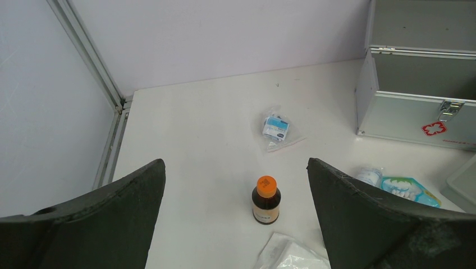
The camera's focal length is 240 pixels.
The depth of the orange cap is 343 millimetres.
The real-world width of the orange cap is close to 28 millimetres.
